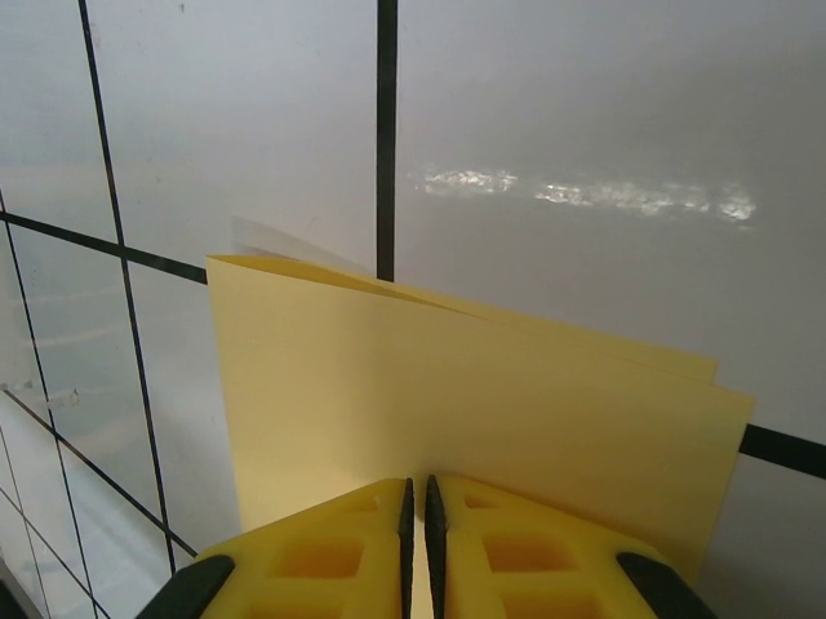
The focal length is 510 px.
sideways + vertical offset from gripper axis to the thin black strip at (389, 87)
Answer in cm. 0.6 centimeters left / 6.9 centimeters up
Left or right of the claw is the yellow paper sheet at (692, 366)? right
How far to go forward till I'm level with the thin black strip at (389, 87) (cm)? roughly 1.7 centimeters
